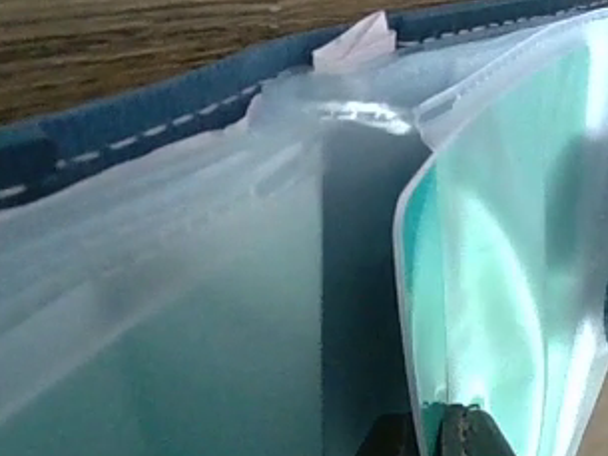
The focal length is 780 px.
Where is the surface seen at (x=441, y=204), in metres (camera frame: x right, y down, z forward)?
(0.016, -0.003, 0.089)

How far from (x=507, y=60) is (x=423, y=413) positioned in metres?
0.044

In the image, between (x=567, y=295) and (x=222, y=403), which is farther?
(x=567, y=295)

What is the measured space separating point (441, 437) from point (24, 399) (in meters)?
0.043

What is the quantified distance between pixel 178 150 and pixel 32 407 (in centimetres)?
2.4

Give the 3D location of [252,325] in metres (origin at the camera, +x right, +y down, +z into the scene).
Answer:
(-0.005, 0.010, 0.082)

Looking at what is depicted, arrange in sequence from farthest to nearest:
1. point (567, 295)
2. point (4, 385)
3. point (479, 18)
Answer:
point (567, 295) > point (479, 18) > point (4, 385)

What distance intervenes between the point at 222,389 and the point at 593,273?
65 millimetres

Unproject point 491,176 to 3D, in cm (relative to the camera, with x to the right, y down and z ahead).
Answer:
(2.3, -0.6, 9.5)

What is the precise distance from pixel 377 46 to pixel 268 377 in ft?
0.123

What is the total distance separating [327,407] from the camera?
9.5 centimetres

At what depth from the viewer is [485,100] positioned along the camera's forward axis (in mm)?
91

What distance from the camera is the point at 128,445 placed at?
76 millimetres

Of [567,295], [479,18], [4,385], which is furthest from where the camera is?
[567,295]

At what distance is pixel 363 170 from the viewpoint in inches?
3.34

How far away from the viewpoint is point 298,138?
78mm

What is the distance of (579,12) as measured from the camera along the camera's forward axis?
0.106m

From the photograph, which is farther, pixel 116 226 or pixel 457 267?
pixel 457 267

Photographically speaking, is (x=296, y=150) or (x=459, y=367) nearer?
(x=296, y=150)

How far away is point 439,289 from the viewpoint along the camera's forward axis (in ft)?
0.303

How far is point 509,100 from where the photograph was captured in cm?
9.5

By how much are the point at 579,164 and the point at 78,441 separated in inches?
2.94

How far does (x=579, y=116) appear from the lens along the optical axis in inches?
4.21
